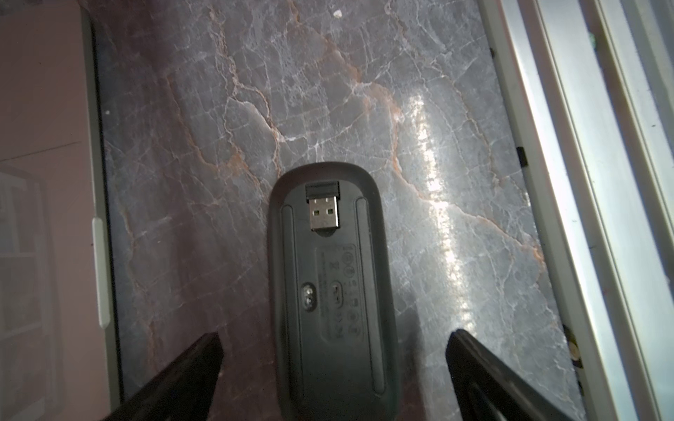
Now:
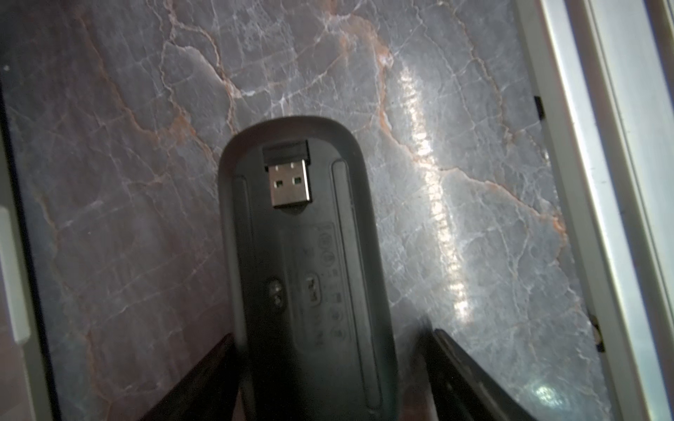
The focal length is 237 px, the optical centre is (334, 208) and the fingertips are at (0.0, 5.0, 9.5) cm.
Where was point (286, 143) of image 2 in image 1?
[323, 183]
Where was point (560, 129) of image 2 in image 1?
[538, 177]
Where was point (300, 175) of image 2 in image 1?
[332, 207]
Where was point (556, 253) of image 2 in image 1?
[536, 278]
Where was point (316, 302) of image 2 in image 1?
[339, 304]
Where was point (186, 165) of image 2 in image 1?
[239, 192]
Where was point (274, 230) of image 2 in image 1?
[310, 247]
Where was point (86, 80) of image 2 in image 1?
[166, 123]
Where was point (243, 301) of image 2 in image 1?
[283, 300]
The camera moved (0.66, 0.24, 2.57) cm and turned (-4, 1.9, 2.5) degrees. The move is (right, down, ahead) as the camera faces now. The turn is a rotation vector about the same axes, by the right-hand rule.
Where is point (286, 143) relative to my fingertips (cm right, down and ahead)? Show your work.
Match in image 1: (323, 183)
Lens distortion: small
Without the rotation = (323, 183) rotated by (4, -1.9, -2.5) degrees = (314, 167)
Disparity in x = 314 - 286 = 28 px
Pixels from centre = 314 - 334 = -20 px
Depth = (focal length × move right - pixels from centre × move ahead) / disparity = (237 × 0.66 - (-20) × 2.57) / 28 = (156.42 - (-51.4)) / 28 = 207.82 / 28 = 7.4 cm
Right of the camera = (x - centre x) × depth / focal length = (286 - 334) × 7.4 / 237 = -1.5 cm
Down from the camera = (y - centre y) × depth / focal length = (143 - 208) × 7.4 / 237 = -2.0 cm
From the fingertips = (right, down, depth) - fingertips = (-1.5, -2.0, 7.4) - (0.0, 5.0, 9.5) = (-1.5, -7.0, -2.1) cm
If I closed now, would that point be between the fingertips? no
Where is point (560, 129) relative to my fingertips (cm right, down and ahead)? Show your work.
Match in image 1: (538, 177)
Lens distortion: small
Without the rotation = (538, 177) rotated by (4, -1.9, -2.5) degrees = (525, 152)
Disparity in x = 525 - 560 = -35 px
Pixels from centre = 525 - 334 = 191 px
Depth = (focal length × move right - pixels from centre × move ahead) / disparity = (237 × 0.66 - 191 × 2.57) / (-35) = (156.42 - 490.87) / (-35) = -334.45 / (-35) = 9.6 cm
Right of the camera ≈ 9.2 cm
Down from the camera ≈ -3.0 cm
From the fingertips = (right, down, depth) - fingertips = (9.2, -3.0, 9.6) - (0.0, 5.0, 9.5) = (9.2, -8.0, 0.1) cm
If I closed now, would that point be between the fingertips? no
